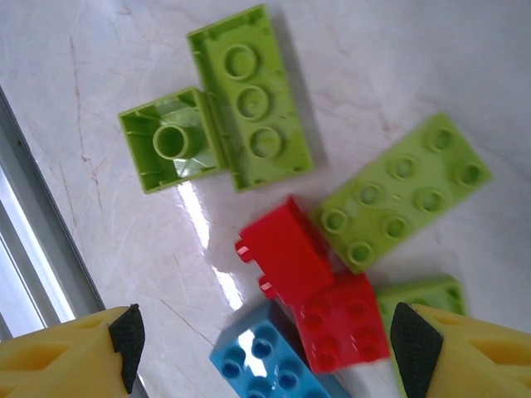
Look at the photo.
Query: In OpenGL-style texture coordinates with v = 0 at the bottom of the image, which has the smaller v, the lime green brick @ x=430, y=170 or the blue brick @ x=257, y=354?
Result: the blue brick
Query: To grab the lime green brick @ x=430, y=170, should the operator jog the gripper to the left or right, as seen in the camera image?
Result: right
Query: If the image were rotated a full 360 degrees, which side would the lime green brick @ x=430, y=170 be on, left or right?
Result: right
